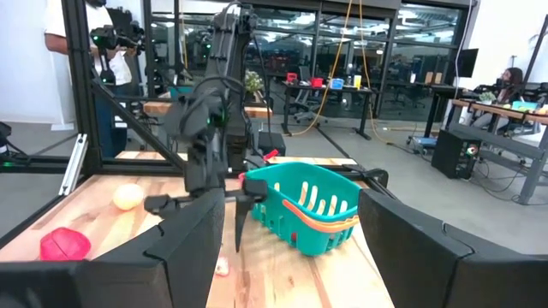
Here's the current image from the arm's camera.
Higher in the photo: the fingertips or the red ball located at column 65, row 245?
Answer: The fingertips are higher in the photo.
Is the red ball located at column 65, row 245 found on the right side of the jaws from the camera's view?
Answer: No.
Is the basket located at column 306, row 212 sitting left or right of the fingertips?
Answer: That's right.
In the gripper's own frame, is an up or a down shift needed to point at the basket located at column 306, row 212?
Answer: You'd move down.
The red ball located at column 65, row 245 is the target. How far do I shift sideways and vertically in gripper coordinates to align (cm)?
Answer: It's 30.2 cm left and 19.9 cm down.
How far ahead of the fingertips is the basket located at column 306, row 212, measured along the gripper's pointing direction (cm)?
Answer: That'd be 27.7 cm.
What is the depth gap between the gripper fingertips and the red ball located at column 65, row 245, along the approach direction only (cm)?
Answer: 21.6 cm forward.
